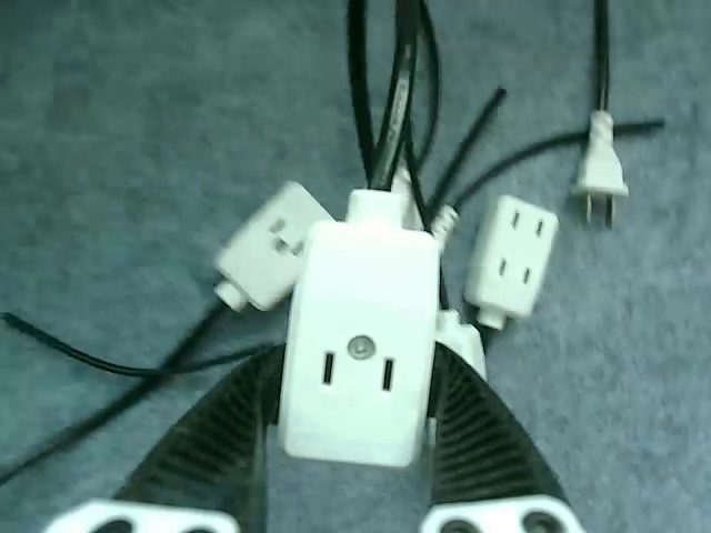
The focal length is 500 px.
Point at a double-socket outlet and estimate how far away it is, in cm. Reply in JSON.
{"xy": [511, 255], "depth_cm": 21.0}
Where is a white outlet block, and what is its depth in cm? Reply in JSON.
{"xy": [358, 334], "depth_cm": 11.2}
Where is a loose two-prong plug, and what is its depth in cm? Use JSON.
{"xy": [600, 167], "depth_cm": 22.8}
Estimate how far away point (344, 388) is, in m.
0.110
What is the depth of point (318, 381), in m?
0.110
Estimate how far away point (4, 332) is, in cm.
18.9
